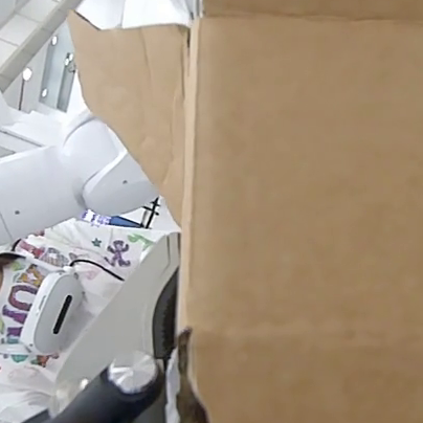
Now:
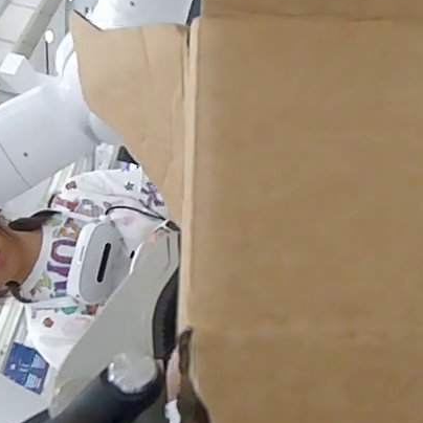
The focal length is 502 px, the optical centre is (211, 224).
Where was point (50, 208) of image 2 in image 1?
[14, 252]
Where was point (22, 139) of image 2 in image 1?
[17, 197]
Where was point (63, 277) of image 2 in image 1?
[18, 324]
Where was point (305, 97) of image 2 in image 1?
moved
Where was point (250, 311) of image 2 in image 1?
moved
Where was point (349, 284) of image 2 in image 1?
moved
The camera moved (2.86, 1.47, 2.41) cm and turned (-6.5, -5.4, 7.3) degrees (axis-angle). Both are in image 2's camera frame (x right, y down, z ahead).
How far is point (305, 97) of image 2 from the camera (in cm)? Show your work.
Same point in image 1: it moved, so can't triangulate
Depth ≈ 9.0 cm
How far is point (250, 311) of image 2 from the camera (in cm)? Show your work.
Same point in image 1: it moved, so can't triangulate
Depth ≈ 6.2 cm
